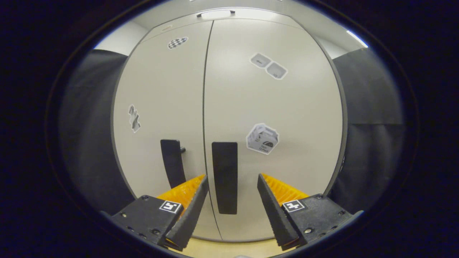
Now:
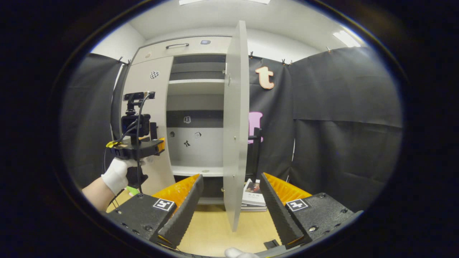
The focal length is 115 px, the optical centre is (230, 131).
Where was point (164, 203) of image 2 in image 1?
on the gripper
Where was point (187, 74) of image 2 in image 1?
hidden
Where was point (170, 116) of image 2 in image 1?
hidden
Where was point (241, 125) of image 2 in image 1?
moved
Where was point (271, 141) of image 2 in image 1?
hidden
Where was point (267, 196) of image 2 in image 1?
on the gripper
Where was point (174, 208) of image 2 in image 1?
on the gripper
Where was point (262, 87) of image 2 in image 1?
hidden
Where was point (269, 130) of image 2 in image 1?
hidden
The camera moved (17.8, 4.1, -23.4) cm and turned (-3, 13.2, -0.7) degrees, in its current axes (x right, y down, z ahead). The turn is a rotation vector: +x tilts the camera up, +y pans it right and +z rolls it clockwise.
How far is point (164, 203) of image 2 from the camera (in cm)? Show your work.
In image 1: it moves with the camera, so can't triangulate
Depth by eye ≈ 6.2 cm
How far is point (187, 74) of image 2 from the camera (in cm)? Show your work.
In image 1: hidden, so can't triangulate
Depth by eye ≈ 63.8 cm
